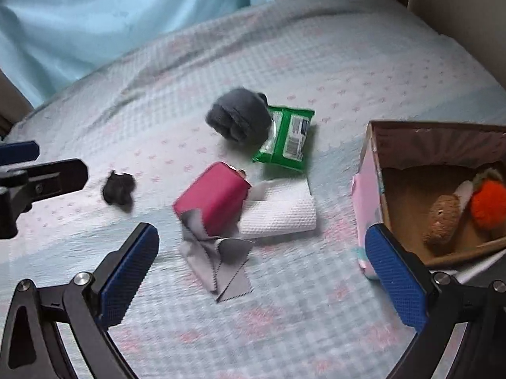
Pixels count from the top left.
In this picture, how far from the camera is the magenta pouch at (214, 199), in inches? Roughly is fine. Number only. 12
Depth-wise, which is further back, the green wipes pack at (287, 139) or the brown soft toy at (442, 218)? green wipes pack
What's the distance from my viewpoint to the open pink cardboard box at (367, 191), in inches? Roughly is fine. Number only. 10
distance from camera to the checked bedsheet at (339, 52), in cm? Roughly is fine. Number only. 49
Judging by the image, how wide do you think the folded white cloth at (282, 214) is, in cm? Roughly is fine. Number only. 10
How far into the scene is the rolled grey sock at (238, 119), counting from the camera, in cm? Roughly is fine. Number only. 35
